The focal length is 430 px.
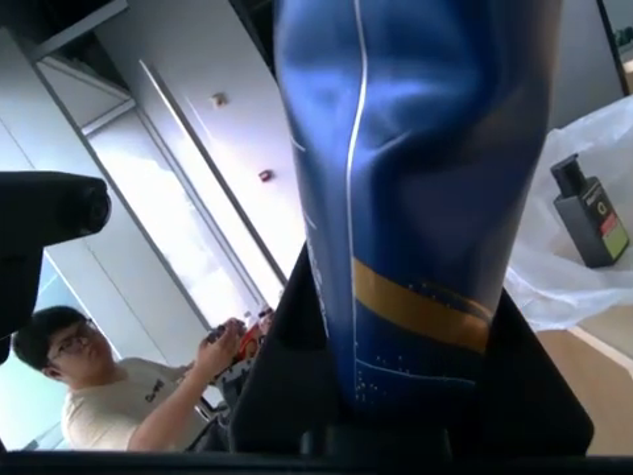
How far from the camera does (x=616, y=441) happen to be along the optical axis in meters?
1.132

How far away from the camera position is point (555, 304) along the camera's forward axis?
1.320 ft

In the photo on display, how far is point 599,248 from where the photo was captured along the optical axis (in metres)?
0.497

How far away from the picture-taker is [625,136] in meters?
0.490

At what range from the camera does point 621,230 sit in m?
0.510

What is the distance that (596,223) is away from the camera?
0.492 meters

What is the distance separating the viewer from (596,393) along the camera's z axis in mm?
1128

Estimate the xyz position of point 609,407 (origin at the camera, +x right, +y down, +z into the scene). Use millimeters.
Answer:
(822, 476, 1138)

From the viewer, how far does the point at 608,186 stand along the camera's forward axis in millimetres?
533

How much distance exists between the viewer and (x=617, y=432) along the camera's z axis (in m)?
1.134
